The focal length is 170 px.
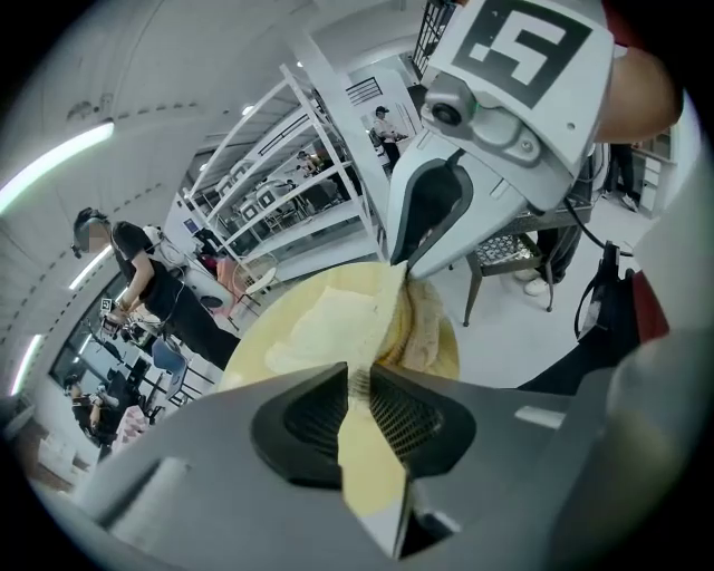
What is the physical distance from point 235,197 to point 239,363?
2384 mm

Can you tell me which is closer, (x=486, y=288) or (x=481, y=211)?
(x=481, y=211)

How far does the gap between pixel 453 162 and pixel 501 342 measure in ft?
3.936

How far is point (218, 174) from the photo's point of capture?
1.684 m

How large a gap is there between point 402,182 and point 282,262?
2.963 meters

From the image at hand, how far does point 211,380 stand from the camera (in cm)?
156.8

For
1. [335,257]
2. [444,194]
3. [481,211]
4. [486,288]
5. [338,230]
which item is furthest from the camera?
[338,230]

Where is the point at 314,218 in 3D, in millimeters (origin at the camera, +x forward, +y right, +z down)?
(2058, -536, -826)

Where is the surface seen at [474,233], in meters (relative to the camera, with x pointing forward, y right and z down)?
(0.088, 0.073, -0.029)

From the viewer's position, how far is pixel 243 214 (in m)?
1.904

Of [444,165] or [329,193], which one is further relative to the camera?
[329,193]

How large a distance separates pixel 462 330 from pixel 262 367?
1.134 metres

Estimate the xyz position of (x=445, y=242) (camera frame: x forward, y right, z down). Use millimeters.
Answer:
(104, 61, -27)

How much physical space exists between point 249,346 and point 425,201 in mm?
576

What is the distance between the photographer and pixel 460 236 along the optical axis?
0.095 metres

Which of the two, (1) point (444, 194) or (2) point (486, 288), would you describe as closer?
(1) point (444, 194)

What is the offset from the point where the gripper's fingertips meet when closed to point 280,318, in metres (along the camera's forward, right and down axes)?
(0.376, -0.239, 0.060)

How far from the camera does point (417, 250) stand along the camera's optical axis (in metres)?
0.124

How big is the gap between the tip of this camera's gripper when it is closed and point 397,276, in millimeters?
69

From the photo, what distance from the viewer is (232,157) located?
155.2cm

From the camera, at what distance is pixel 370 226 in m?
1.618

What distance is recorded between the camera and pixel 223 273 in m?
2.031

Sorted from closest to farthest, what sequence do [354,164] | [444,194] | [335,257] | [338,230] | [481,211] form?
[481,211] < [444,194] < [354,164] < [335,257] < [338,230]

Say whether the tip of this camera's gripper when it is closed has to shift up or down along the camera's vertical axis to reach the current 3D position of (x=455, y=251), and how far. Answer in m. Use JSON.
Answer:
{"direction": "up", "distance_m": 0.073}

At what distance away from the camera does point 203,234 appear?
397.0 centimetres

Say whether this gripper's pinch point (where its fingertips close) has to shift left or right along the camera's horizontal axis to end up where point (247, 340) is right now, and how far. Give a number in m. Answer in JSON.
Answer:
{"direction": "left", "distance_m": 0.367}

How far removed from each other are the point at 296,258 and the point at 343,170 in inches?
66.65
